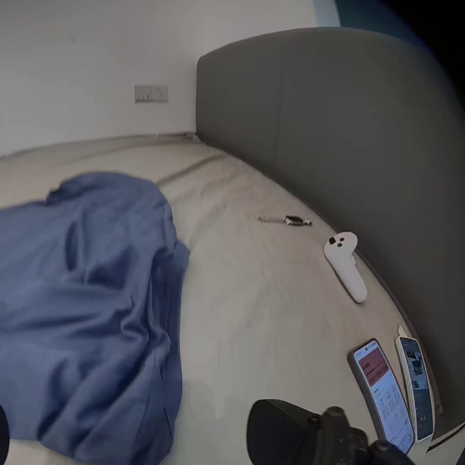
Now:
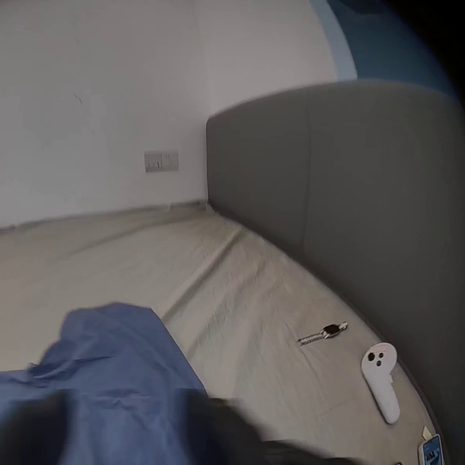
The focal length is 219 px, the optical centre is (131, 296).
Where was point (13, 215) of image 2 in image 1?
[3, 145]
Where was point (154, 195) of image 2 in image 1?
[142, 125]
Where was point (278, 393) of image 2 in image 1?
[236, 243]
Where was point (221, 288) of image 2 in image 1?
[192, 182]
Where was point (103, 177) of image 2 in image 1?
[93, 107]
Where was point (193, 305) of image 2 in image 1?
[164, 188]
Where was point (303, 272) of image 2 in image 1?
[274, 184]
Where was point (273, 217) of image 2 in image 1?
[250, 140]
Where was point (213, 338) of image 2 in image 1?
[179, 206]
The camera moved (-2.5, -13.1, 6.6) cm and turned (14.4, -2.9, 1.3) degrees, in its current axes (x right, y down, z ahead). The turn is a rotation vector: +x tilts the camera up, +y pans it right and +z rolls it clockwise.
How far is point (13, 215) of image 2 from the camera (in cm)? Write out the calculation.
Same point in image 1: (3, 145)
Lens distortion: too large to triangulate
Estimated depth ≈ 109.4 cm
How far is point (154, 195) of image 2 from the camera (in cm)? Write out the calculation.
Same point in image 1: (142, 125)
Lens distortion: too large to triangulate
Estimated depth ≈ 110.4 cm
